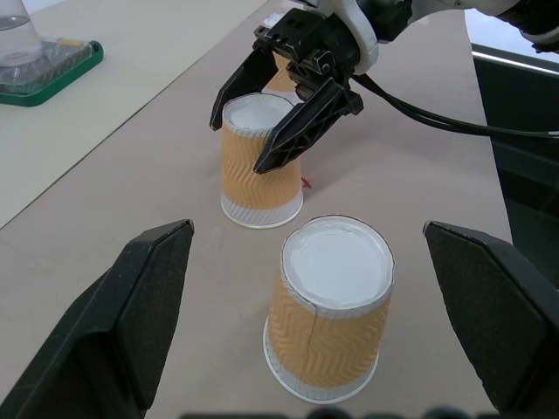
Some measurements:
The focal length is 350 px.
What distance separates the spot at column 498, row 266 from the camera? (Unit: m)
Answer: about 0.070 metres
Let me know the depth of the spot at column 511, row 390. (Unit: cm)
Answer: about 6.6 centimetres
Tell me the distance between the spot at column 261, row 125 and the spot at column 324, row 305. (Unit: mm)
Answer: about 132 millimetres
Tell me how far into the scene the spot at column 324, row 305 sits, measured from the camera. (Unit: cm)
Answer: about 13.5 centimetres
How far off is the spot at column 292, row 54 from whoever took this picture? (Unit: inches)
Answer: about 9.2 inches
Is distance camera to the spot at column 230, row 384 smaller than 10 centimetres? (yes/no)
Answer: no
